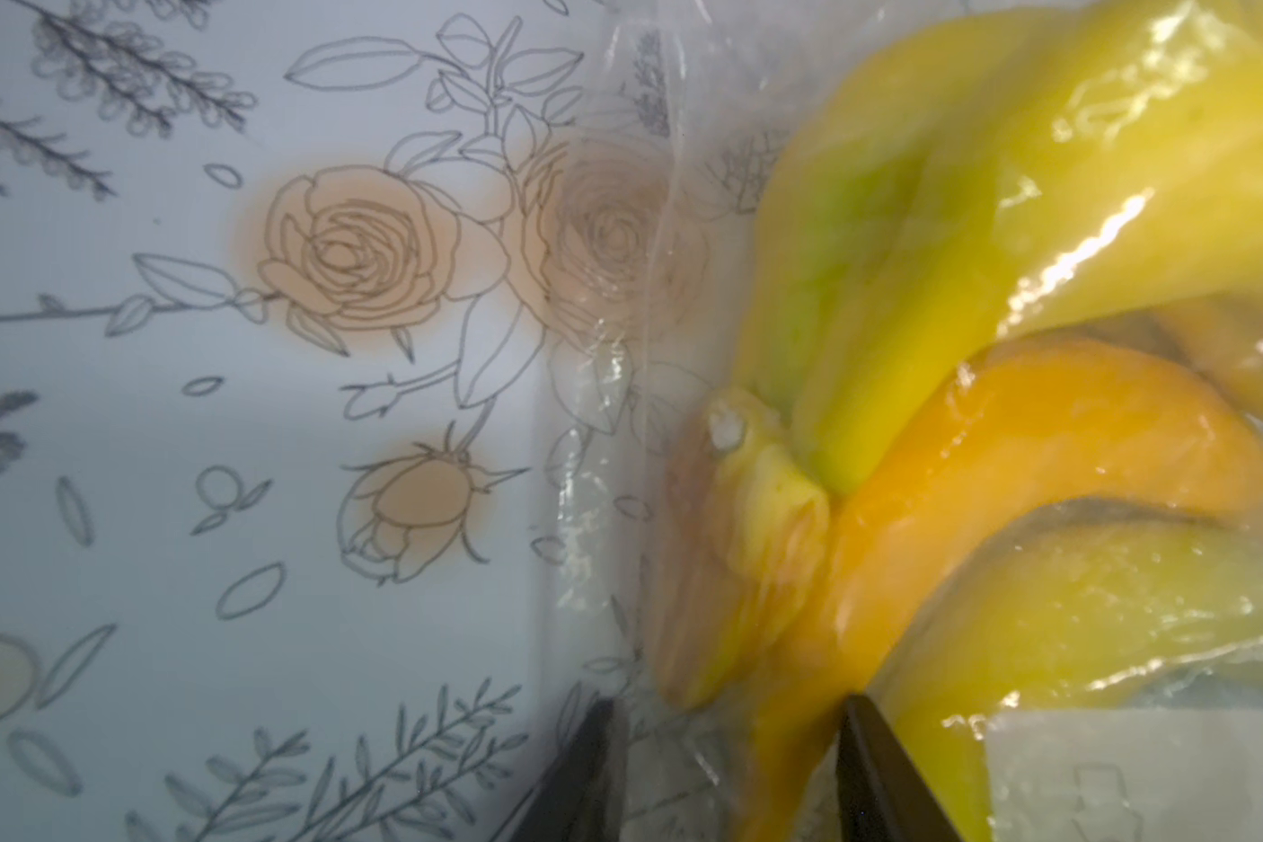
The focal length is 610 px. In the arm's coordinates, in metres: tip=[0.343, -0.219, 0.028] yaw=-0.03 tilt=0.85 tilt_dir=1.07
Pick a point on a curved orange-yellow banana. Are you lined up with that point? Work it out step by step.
Curved orange-yellow banana: pixel (1065, 456)
Where the gripper would land if it went straight down: (723, 724)
Error right in the image ≈ 0.037 m
Error up in the image ≈ 0.037 m
Image right, in the arm's axes = (cos(yaw), sin(yaw)) = (cos(-0.03), sin(-0.03)) = (1.000, -0.030)
Image up, in the arm's axes = (-sin(yaw), cos(yaw)) = (0.030, 1.000)
Move = error right · image right + error up · image up = 0.037 · (1.000, -0.030) + 0.037 · (0.030, 1.000) = (0.038, 0.036) m
Goal = tip + move = (0.343, -0.219) + (0.038, 0.036) = (0.381, -0.183) m
Length of the move = √(0.038² + 0.036²) = 0.052 m
Lined up (within 0.02 m)? 0.052 ≥ 0.02, so no
